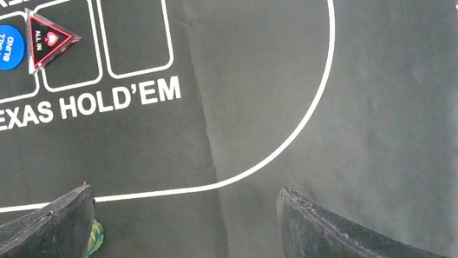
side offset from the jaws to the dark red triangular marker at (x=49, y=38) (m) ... 0.147 left
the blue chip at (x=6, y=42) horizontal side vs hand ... left
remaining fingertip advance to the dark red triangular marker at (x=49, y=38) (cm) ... 24.5
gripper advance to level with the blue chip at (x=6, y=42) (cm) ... 25.6
